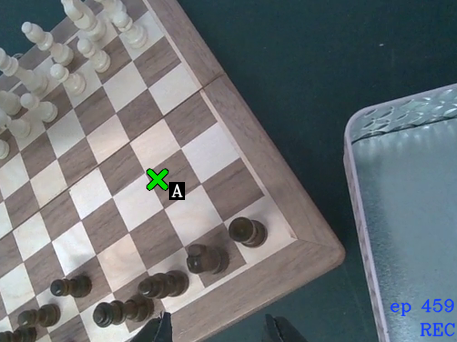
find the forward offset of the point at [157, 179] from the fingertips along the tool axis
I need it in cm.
15.8

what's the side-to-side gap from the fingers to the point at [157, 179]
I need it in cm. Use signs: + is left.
+3.9

